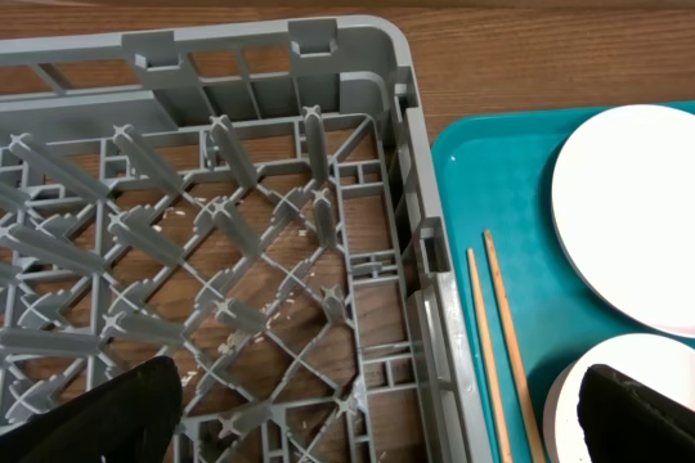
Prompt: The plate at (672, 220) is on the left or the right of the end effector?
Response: right

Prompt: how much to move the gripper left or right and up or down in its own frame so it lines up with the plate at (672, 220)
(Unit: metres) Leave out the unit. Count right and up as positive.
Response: (0.229, -0.064)

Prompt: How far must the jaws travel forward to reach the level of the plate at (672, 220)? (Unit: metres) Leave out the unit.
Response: 0.228

